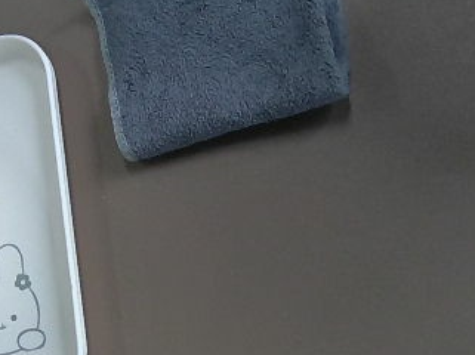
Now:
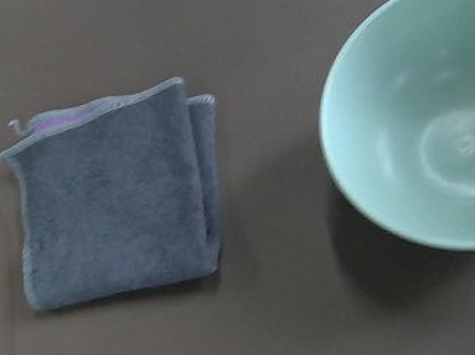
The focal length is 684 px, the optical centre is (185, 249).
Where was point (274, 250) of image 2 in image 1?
[415, 68]
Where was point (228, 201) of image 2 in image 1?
[354, 17]
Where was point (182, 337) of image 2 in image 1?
[306, 177]
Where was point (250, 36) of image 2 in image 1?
out of view
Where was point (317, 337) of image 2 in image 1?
out of view
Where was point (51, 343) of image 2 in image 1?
[148, 197]
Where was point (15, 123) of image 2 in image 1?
out of view
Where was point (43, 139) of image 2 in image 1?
out of view
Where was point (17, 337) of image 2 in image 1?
[107, 194]
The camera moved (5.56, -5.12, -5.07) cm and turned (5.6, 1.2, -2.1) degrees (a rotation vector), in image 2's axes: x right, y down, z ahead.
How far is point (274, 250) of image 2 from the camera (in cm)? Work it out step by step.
Same point in image 1: (415, 68)
Lens distortion: small
With the camera's turn undone = (415, 68) rotated by (-5.6, -1.2, 2.1) degrees = (400, 147)
Parallax in x = 400 - 274 = 126 px
Pixels from centre = 400 - 185 = 215 px
Depth = (focal length * move right - pixels from centre * move ahead) / parallax = (684 * 5.56 - 215 * (-5.07)) / 126 = (3803.04 - (-1090.05)) / 126 = 4893.09 / 126 = 38.8 cm
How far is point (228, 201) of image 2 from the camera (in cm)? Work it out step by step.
Same point in image 1: (354, 17)
Lens distortion: small
With the camera's turn undone = (354, 17) rotated by (-5.6, -1.2, 2.1) degrees = (341, 96)
Parallax in x = 341 - 228 = 113 px
Pixels from centre = 341 - 185 = 156 px
Depth = (focal length * move right - pixels from centre * move ahead) / parallax = (684 * 5.56 - 156 * (-5.07)) / 113 = (3803.04 - (-790.92)) / 113 = 4593.96 / 113 = 40.7 cm
